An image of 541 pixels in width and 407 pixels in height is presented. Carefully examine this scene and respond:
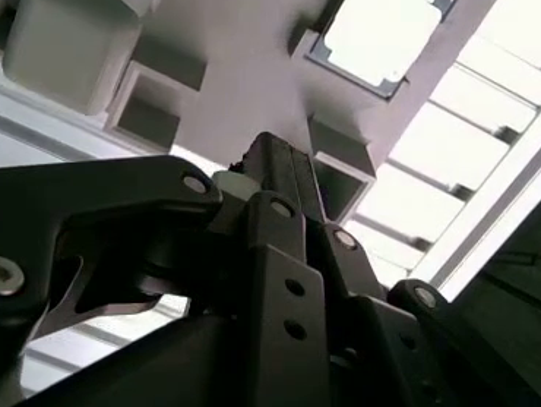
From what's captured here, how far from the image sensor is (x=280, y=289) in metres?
0.094

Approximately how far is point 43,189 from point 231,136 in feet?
0.722

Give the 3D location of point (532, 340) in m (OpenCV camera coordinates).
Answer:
(0.640, 0.334, 1.449)

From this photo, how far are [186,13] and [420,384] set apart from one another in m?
0.231

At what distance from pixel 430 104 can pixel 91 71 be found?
0.207 m

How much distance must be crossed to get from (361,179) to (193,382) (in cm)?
21.3

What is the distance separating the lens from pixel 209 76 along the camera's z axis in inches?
11.49

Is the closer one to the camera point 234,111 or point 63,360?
point 234,111

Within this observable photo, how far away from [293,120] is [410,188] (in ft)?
0.265

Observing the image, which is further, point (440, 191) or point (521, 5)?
point (440, 191)

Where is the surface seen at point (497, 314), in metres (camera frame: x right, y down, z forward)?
(0.536, 0.261, 1.401)

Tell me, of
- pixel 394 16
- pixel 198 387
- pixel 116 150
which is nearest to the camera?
pixel 198 387

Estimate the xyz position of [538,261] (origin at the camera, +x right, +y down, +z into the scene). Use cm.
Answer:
(58.1, 12.5, 129.0)

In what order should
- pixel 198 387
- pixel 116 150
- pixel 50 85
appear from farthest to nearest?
pixel 116 150 > pixel 50 85 > pixel 198 387

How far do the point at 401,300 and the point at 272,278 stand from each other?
0.039 meters

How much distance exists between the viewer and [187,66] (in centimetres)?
27.8

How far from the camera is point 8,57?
0.481ft

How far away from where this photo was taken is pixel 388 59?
10.80 inches

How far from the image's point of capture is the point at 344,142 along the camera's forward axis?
301 mm

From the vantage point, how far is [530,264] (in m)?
1.309

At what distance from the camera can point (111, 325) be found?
0.383 meters

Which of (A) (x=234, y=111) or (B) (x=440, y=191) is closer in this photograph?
(A) (x=234, y=111)

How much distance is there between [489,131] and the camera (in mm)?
319
